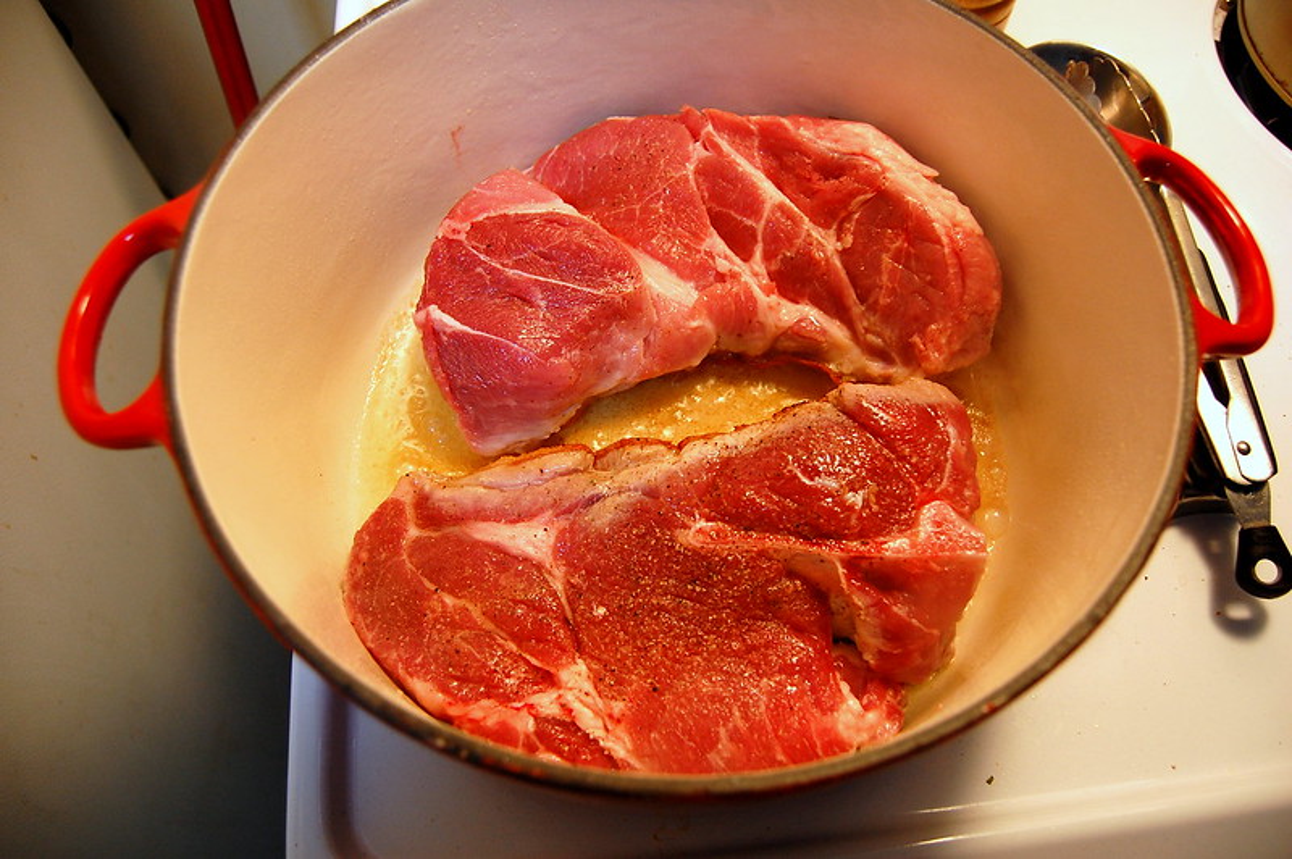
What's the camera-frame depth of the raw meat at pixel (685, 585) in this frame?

roughly 324 mm

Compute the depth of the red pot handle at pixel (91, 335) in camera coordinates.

roughly 296 mm

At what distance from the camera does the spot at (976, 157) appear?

roughly 385 mm

